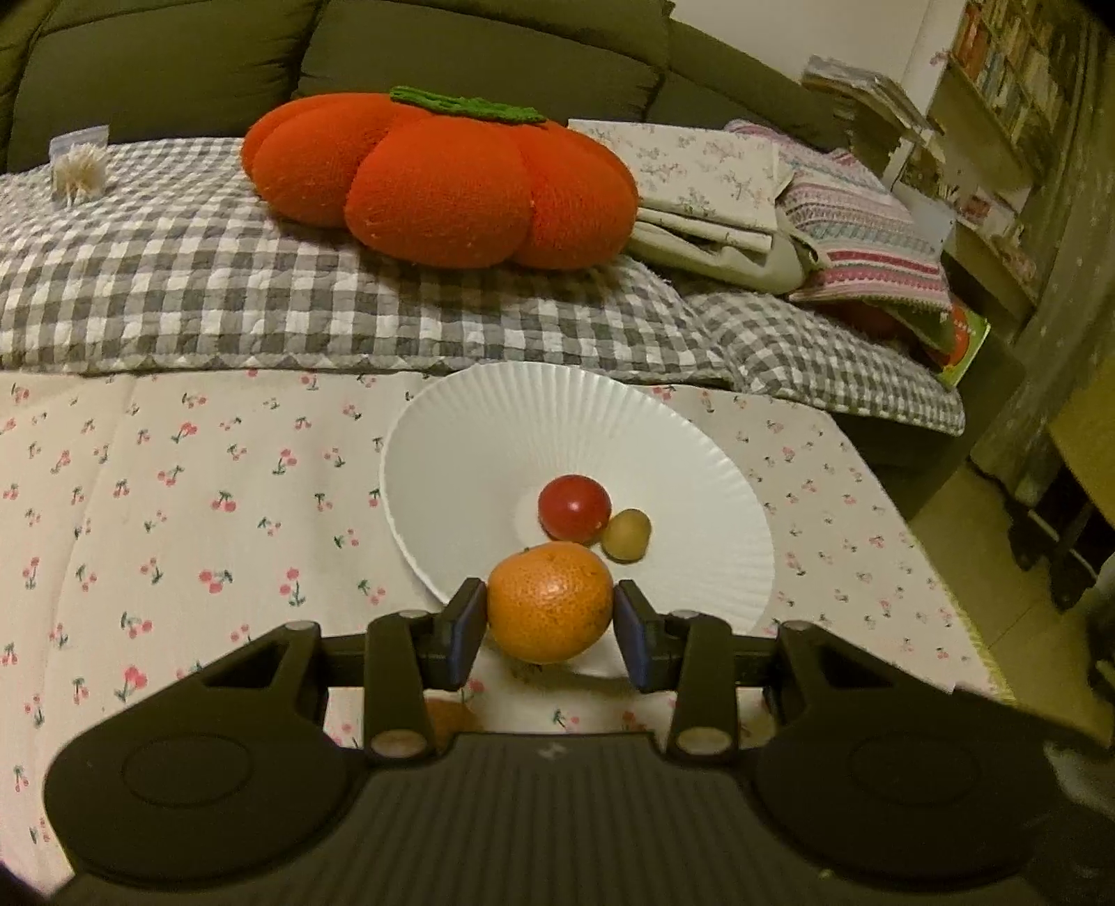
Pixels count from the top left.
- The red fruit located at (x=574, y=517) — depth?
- About 26 centimeters
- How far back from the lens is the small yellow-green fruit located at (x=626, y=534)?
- About 27 centimeters
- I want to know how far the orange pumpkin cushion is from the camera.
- About 29 centimeters
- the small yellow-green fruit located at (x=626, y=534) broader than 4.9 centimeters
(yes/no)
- No
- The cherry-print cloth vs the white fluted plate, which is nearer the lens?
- The cherry-print cloth
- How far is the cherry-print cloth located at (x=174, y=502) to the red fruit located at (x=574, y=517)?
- About 21 centimeters
